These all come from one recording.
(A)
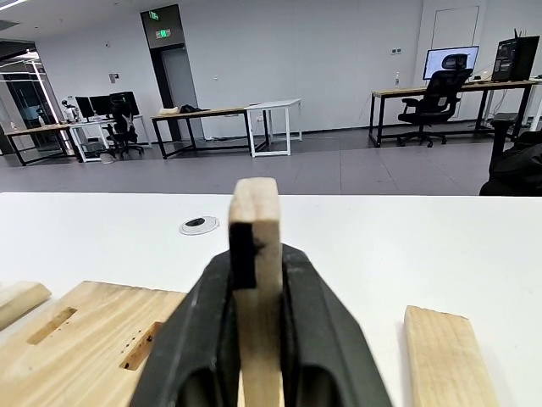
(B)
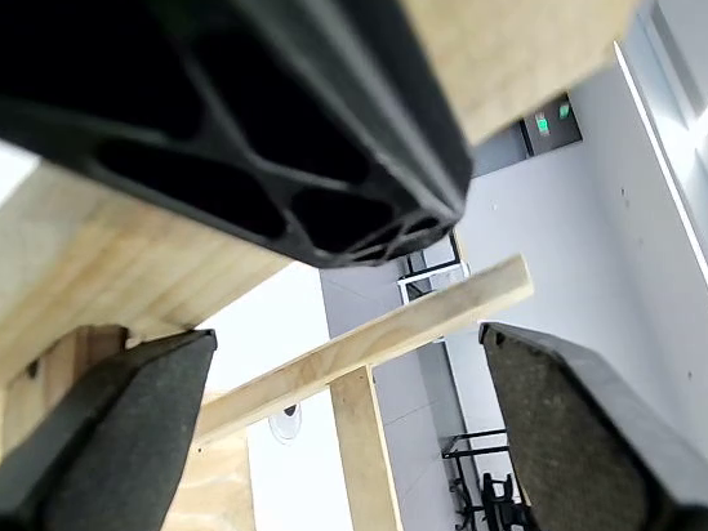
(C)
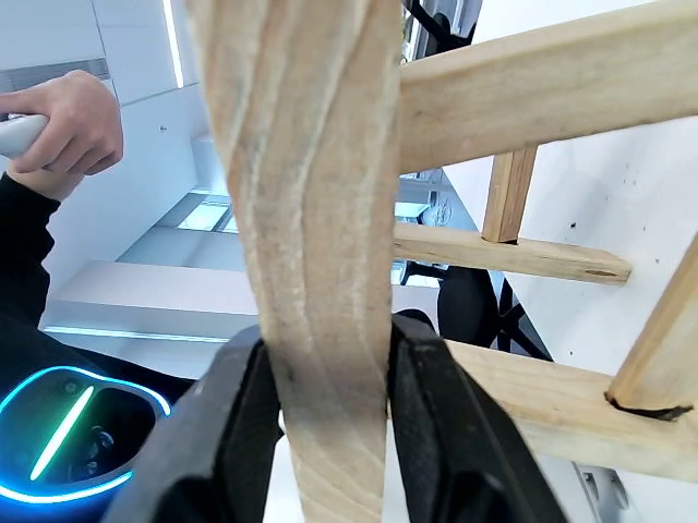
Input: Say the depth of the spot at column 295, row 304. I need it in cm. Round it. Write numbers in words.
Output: Seven centimetres
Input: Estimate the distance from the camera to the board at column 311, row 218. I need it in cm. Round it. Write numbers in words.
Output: Seven centimetres
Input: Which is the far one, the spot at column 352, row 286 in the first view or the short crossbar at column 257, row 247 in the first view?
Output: The spot at column 352, row 286 in the first view
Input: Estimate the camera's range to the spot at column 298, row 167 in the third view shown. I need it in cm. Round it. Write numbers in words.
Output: Six centimetres
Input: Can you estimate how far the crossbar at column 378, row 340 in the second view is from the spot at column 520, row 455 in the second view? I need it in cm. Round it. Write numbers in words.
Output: Seven centimetres
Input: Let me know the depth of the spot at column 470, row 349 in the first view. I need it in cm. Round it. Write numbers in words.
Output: Fifteen centimetres
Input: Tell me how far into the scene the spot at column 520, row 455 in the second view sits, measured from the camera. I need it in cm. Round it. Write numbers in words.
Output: Eight centimetres
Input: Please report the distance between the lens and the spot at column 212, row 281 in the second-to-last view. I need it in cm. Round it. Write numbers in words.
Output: Eight centimetres
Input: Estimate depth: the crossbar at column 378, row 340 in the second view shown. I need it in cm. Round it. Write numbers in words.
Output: Fourteen centimetres
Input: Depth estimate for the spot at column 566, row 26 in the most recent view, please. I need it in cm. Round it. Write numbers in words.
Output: Eight centimetres
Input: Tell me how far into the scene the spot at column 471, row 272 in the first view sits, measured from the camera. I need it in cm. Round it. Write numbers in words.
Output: Twenty-three centimetres
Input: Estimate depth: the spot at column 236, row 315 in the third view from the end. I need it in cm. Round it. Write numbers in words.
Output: Seven centimetres
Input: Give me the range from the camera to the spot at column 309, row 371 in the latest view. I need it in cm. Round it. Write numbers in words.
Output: Eight centimetres
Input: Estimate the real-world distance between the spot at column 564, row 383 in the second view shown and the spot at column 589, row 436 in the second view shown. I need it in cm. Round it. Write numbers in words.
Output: One centimetre
